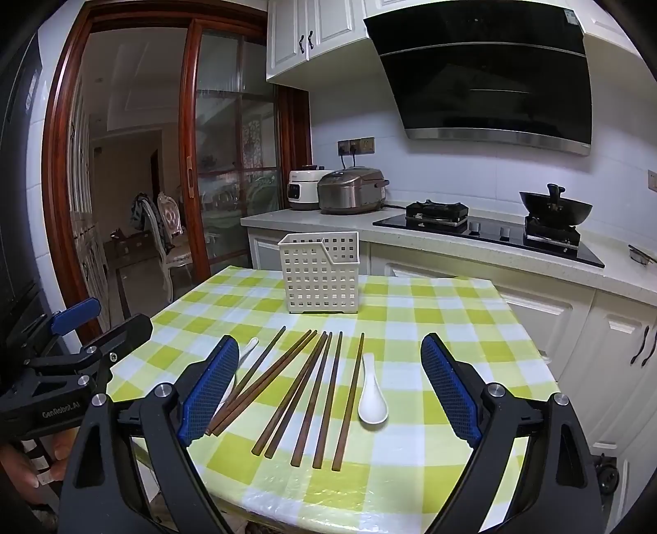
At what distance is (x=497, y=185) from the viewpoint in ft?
3.084

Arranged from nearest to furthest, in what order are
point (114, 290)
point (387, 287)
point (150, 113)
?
point (387, 287) < point (114, 290) < point (150, 113)

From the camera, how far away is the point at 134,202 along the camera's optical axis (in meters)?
1.761

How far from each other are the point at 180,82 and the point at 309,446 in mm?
1626

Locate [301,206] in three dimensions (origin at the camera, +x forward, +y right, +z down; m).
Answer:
(1.349, -0.160, -0.359)

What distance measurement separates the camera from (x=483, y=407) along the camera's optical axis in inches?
2.60

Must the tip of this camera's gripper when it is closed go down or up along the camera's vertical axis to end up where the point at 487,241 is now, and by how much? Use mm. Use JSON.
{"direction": "up", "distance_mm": 122}

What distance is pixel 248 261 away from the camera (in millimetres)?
1591

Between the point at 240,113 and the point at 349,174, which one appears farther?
the point at 240,113

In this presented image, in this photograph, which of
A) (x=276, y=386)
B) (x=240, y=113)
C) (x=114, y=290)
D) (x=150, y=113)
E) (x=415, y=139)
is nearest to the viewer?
(x=276, y=386)

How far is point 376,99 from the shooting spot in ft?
3.843

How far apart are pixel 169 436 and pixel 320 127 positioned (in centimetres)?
174.3

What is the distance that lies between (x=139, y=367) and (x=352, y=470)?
385 millimetres

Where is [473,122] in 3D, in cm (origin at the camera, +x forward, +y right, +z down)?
(81.8, 61.1, -63.7)

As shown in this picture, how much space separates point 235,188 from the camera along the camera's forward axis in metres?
1.394

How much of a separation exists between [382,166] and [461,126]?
525mm

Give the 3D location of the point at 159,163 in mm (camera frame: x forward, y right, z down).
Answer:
(3917, -3438, -2185)

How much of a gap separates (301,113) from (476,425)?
72.43 inches

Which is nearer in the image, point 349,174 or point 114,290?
point 349,174

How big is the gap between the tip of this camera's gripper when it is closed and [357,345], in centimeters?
29.0

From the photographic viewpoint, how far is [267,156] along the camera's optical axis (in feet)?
4.999

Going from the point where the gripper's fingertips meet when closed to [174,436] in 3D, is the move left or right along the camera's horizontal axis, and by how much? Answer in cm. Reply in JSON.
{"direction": "left", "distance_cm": 4.8}

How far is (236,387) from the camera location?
0.314 meters

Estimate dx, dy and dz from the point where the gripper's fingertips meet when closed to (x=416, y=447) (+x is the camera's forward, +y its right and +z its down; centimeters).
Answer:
(8.6, 9.2, 15.4)

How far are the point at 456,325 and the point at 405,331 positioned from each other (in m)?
0.105

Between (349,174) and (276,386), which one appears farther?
(349,174)

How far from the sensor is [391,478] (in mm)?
183
